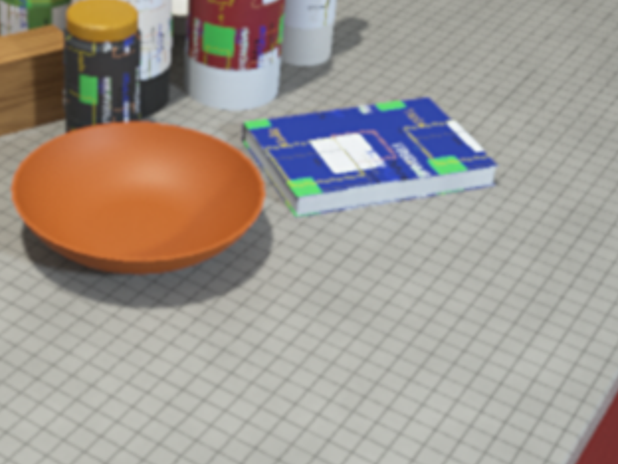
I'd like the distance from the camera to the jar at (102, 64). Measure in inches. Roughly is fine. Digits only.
38
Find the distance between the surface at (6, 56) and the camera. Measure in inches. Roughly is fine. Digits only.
40
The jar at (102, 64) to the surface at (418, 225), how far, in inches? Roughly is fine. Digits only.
11
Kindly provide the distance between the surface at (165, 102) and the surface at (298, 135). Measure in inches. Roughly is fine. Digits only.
5
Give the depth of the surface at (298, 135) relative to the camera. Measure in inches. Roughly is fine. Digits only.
41
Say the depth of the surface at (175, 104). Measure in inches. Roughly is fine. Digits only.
44
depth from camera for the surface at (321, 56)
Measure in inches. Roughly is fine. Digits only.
47
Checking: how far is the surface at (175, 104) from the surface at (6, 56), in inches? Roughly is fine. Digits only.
7
